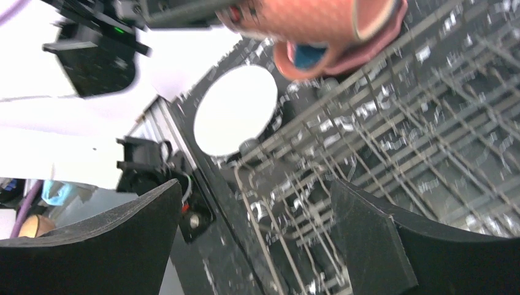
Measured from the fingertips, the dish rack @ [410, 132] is 269mm away.
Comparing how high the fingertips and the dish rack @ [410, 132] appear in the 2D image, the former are lower.
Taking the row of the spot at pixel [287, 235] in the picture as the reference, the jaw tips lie above it.
